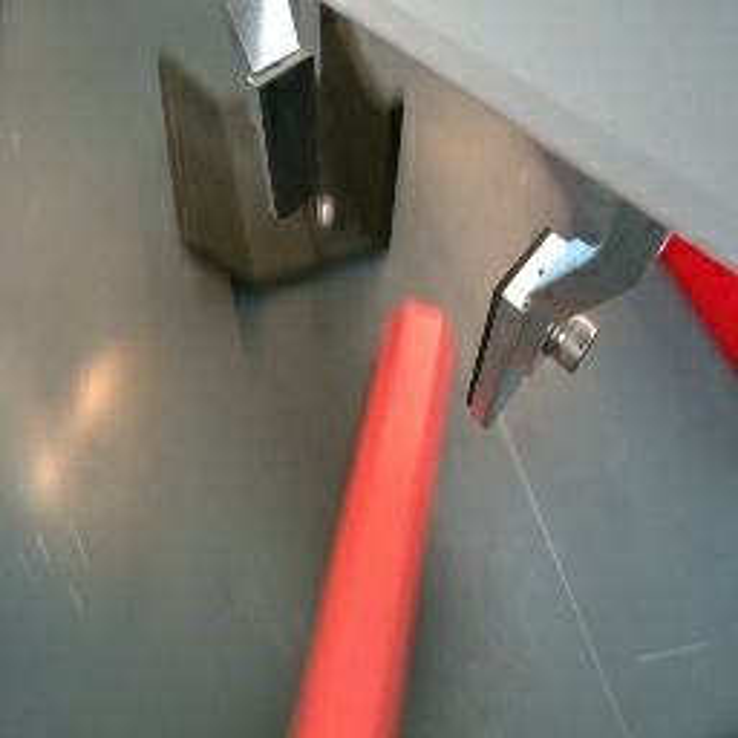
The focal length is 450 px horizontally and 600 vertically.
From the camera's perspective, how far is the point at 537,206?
0.906 ft

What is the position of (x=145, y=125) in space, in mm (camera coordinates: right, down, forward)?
(-141, -120, 292)

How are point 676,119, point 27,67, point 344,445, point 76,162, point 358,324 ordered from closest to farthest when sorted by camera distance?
point 676,119, point 344,445, point 358,324, point 76,162, point 27,67

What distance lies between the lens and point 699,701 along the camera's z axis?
0.17 m

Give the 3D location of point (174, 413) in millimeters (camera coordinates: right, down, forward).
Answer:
(-89, 16, 214)

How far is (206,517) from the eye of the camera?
0.20m

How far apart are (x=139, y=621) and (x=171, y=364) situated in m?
0.09

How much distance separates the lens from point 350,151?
26.4 centimetres

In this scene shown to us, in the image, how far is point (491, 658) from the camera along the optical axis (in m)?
0.18

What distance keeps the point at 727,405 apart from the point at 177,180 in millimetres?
291

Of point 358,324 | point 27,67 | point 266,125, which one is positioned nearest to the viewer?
point 266,125

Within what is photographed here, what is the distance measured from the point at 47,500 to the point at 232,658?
9.9 centimetres

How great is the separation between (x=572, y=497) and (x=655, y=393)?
0.07 metres

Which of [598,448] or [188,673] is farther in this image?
[598,448]

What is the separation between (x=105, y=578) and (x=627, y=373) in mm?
257

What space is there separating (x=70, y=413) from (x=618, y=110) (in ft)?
0.77

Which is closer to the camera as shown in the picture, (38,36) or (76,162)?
(76,162)

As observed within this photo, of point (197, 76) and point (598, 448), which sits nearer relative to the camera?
point (598, 448)

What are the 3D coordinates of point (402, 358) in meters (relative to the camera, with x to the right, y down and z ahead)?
(0.018, -0.003, 0.196)

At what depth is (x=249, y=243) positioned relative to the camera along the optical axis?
24.7 centimetres

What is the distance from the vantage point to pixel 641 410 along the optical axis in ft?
0.73

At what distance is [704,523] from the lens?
0.665 ft

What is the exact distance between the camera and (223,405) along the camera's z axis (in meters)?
0.22
